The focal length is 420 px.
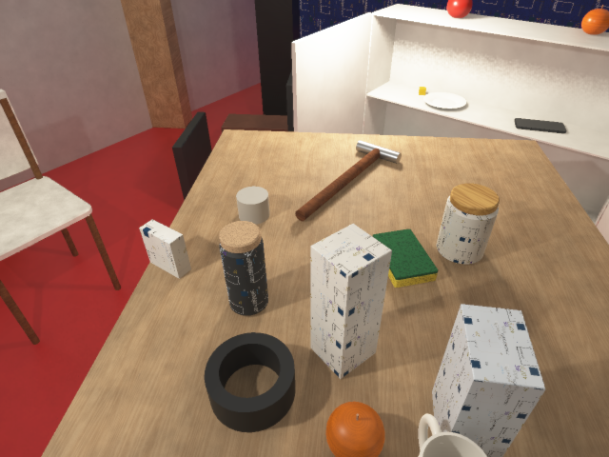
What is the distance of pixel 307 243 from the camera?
2.571ft

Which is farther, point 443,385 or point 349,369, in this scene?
point 349,369

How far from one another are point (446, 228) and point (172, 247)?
0.45 m

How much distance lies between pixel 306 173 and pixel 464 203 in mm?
404

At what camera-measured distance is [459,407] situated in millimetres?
414

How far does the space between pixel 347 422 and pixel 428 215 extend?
49.6cm

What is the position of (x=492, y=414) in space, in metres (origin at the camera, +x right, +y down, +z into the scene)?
(0.180, 0.178, 0.404)

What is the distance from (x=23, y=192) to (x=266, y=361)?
5.538ft

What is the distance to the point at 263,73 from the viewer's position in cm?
280.0

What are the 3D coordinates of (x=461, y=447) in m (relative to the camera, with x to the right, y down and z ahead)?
(0.154, 0.215, 0.414)

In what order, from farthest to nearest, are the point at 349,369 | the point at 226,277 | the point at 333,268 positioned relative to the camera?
the point at 226,277 > the point at 349,369 > the point at 333,268

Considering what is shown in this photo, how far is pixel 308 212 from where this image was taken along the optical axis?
0.83 meters

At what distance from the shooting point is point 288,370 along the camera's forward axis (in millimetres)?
522

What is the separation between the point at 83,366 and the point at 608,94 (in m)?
2.05

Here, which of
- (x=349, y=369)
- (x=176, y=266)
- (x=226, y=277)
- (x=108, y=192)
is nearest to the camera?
(x=349, y=369)

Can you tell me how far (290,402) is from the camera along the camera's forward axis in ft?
1.73

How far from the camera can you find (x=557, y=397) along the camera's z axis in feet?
1.78

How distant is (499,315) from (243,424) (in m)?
0.31

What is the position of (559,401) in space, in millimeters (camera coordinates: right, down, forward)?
(325, 220, 538)

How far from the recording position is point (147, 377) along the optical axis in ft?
1.87

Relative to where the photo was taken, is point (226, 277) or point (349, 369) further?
point (226, 277)

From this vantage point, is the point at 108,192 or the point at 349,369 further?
the point at 108,192

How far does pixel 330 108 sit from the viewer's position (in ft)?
4.68
